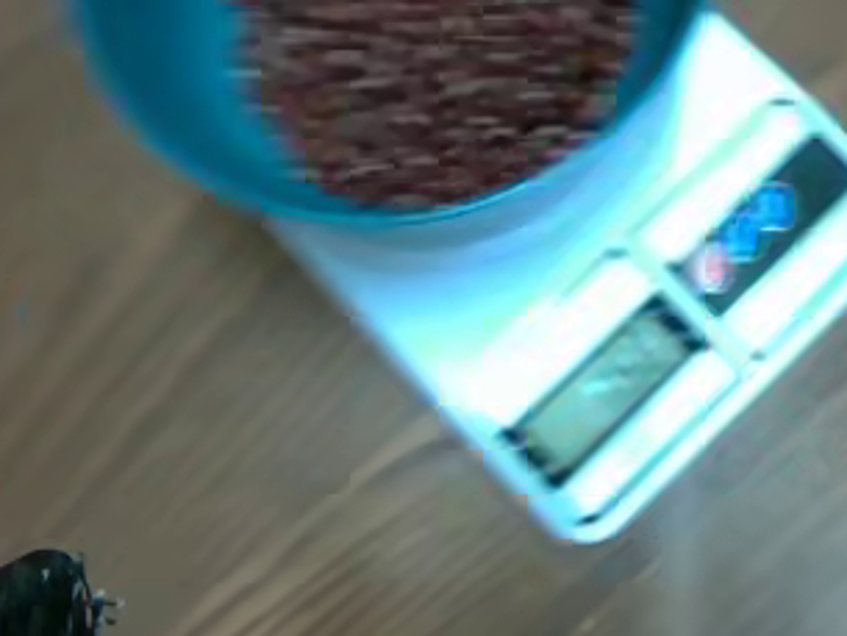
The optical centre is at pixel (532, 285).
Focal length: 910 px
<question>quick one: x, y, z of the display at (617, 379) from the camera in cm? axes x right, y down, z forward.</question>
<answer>(2.6, 2.9, 27.8)</answer>
